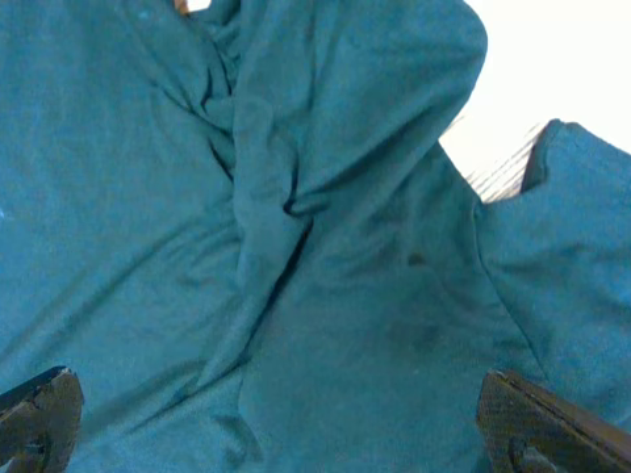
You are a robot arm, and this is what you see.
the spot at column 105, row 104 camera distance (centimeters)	27.3
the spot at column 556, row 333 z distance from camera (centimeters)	27.9
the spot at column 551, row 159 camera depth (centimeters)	27.2
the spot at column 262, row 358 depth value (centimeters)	28.2
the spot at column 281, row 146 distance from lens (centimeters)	27.4
